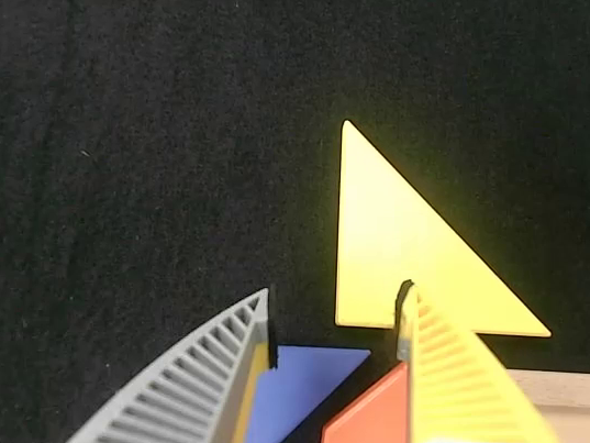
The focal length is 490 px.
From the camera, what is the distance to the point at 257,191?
6.97 inches

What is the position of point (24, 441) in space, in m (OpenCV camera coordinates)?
(-0.084, 0.069, 0.156)

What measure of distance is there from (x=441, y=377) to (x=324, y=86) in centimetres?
12.3

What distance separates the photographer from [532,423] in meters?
0.083

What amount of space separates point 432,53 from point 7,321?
17.8 cm

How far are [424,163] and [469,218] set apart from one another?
0.025 metres

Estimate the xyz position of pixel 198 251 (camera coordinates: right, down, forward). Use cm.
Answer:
(-3.3, 1.0, 17.2)

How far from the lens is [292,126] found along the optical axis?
183 mm

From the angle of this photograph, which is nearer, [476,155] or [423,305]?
[423,305]

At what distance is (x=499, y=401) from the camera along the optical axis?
8.9 centimetres

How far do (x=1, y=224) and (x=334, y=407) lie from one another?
12.8cm

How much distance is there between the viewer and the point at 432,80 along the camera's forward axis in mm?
187

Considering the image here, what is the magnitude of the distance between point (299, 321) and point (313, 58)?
0.324 feet

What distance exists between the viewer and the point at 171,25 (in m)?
0.194

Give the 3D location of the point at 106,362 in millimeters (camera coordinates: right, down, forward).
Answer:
(-61, 46, 163)

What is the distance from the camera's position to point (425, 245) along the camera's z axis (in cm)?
17.2

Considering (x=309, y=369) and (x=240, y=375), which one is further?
(x=309, y=369)

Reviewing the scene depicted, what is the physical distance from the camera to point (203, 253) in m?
0.172

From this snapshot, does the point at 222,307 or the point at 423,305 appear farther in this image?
the point at 222,307

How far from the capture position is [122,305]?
0.167m

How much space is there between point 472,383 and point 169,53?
0.518ft
